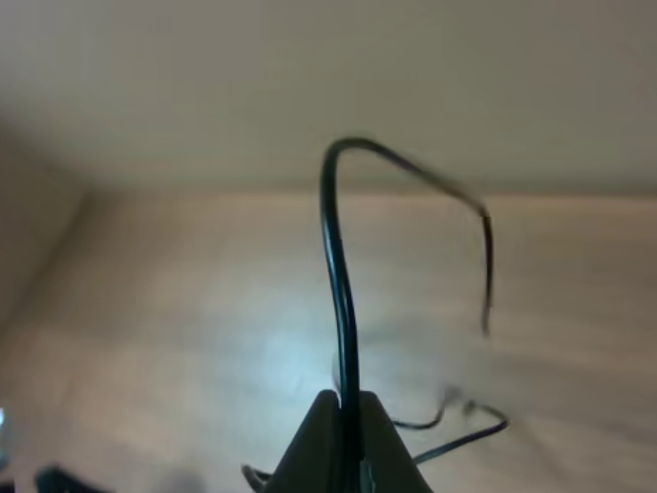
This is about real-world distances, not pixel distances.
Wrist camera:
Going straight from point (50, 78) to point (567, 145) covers 64.3 centimeters.
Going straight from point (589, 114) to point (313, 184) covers 36.1 centimeters.
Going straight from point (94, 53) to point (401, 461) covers 61.6 centimeters.
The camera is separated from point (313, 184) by 64.8 centimeters.
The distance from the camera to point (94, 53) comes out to 54.6 centimeters.
